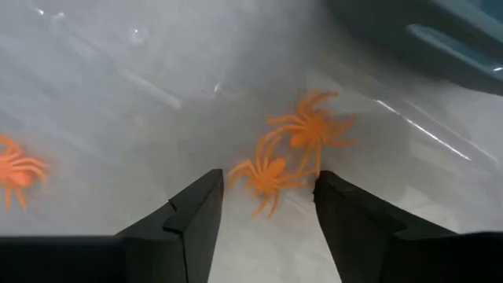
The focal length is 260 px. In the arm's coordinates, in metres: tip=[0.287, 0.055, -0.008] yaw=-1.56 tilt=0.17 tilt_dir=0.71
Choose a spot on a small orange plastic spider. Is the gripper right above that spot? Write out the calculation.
Small orange plastic spider: at (269, 180)
Spot straight below the gripper: (274, 183)
Offset right in the picture: about -0.003 m
Offset up in the picture: about 0.002 m
Picture right, in the arm's axes = (cos(yaw), sin(yaw)) = (cos(-1.56), sin(-1.56)) = (0.011, -1.000)
Picture up, in the arm's axes = (-sin(yaw), cos(yaw)) = (1.000, 0.011)
Move = offset right * picture right + offset up * picture up = -0.003 * (0.011, -1.000) + 0.002 * (1.000, 0.011) = (0.002, 0.003) m
Goal = tip + move = (0.287, 0.055) + (0.002, 0.003) = (0.289, 0.058) m
Distance to move = sqrt(0.002^2 + 0.003^2) = 0.004 m
Lined up (within 0.02 m)? 0.004 < 0.02, so yes
